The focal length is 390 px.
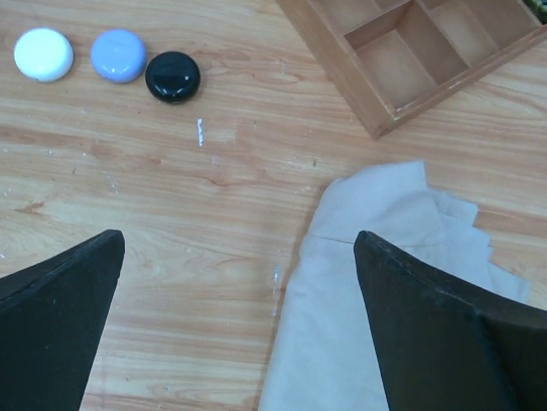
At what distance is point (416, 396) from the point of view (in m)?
0.100

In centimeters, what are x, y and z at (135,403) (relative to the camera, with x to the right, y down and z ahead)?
(-10.7, 15.4, 30.3)

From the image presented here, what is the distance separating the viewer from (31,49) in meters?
0.329

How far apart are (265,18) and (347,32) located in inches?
3.71

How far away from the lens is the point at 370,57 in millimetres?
381

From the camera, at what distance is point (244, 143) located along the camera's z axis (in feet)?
1.164

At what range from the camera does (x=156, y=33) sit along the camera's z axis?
0.367 meters

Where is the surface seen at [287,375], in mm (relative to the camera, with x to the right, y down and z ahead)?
(10, 127, 298)

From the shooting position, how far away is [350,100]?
0.365 m

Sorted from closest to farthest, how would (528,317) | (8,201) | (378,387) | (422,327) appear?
(528,317) → (422,327) → (378,387) → (8,201)

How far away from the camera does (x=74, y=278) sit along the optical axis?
10.9cm

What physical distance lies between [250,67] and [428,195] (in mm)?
200

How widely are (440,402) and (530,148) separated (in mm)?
379

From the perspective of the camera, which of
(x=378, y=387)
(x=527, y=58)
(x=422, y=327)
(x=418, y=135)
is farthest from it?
(x=527, y=58)

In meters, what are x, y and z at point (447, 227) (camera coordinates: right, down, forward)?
(0.134, 0.016, 0.308)

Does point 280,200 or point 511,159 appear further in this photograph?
point 511,159

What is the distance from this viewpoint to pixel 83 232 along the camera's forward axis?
32.4cm

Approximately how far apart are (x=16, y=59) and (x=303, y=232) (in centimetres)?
29.7

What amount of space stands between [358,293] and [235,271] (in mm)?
101

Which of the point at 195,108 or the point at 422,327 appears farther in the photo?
the point at 195,108

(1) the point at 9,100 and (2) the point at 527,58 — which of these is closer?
(1) the point at 9,100

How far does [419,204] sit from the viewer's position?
28.8 cm

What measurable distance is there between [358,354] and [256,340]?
0.080 meters
